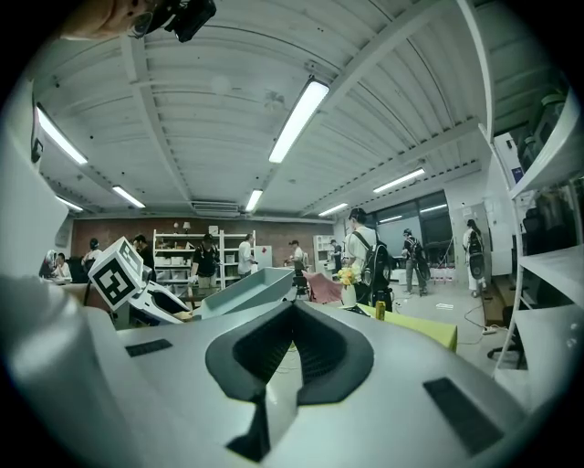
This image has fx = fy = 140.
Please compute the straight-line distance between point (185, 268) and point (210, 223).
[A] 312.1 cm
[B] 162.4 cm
B
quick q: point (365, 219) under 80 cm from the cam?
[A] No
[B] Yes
A
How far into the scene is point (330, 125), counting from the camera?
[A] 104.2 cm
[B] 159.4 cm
B
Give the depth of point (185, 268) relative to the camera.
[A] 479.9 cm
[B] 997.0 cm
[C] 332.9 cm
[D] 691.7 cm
C
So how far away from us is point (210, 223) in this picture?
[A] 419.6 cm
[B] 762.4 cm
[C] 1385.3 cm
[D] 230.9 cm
A
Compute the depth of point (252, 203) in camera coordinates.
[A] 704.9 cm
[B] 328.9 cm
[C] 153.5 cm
B
